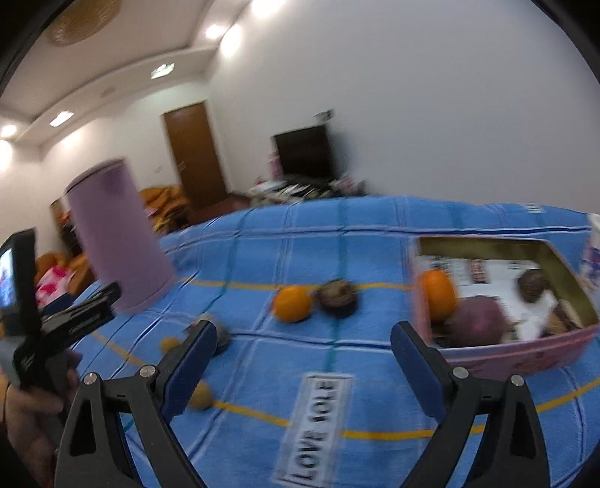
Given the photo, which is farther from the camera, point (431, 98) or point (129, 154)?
point (129, 154)

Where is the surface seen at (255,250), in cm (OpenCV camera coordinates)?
(-6.7, -1.3, 31.9)

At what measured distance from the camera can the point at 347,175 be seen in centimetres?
169.9

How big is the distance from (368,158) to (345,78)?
2.055 feet

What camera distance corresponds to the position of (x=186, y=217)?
9.800 ft

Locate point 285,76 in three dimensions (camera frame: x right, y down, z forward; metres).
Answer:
(-0.169, -1.708, 1.649)

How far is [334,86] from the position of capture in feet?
4.378

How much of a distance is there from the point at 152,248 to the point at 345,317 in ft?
0.985

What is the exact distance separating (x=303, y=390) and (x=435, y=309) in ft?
0.413

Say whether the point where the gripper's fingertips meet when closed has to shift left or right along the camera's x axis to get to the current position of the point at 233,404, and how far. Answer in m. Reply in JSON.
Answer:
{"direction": "left", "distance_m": 0.057}

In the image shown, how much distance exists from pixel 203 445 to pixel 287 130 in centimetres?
238.8

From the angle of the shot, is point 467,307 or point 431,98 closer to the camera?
point 467,307

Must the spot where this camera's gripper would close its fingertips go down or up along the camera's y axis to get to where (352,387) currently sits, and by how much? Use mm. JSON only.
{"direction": "down", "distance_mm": 60}

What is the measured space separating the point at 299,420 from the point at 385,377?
0.241ft

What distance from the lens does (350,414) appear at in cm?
13.2

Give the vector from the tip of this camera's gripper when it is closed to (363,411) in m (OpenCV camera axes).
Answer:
(0.041, 0.070, 0.003)

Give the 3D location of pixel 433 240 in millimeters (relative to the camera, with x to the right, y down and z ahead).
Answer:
(145, -22, 228)

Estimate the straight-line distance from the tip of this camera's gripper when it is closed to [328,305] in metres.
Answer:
0.090

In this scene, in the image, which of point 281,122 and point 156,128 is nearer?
point 281,122

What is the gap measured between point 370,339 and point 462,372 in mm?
130

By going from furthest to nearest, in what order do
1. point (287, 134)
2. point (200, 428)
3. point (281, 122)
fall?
point (281, 122)
point (287, 134)
point (200, 428)

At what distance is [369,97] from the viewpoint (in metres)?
1.176

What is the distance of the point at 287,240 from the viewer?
313 millimetres

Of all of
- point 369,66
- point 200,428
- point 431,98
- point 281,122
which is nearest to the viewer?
point 200,428

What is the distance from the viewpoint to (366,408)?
13.5 centimetres

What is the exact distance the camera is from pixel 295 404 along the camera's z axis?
148mm

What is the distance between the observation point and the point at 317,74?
1.380 m
